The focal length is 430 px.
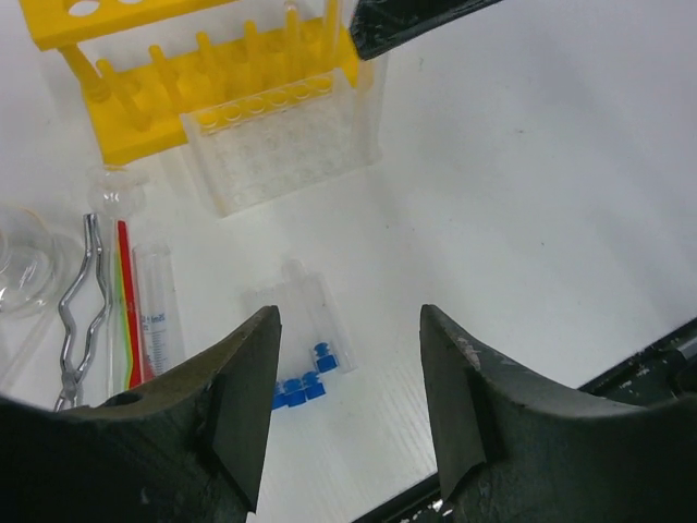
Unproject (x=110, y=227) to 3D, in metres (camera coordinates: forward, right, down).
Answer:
(0.312, -0.181, -0.025)

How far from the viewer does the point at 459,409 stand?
9.5cm

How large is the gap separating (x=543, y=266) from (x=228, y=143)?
275mm

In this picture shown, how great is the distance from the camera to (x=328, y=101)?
0.369 m

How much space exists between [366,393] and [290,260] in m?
0.111

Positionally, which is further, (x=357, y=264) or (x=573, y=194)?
(x=573, y=194)

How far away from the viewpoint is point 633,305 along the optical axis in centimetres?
33.8

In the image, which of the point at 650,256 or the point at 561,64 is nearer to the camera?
the point at 650,256

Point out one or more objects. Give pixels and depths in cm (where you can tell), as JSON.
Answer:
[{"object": "red rod", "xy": [129, 306], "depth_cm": 29.5}, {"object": "clear tray", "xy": [284, 143]}]

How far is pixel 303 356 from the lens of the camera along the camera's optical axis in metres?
0.298

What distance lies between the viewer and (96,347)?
287mm

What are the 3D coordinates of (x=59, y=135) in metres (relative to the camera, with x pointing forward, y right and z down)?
(0.337, -0.238, -0.100)

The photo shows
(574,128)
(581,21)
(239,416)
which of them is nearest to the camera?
(239,416)

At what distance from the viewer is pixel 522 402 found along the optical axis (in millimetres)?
69

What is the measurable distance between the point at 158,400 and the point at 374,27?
0.147 m

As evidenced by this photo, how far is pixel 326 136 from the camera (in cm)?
35.8

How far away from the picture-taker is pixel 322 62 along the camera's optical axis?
368 mm

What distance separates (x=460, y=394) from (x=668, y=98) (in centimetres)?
46.9
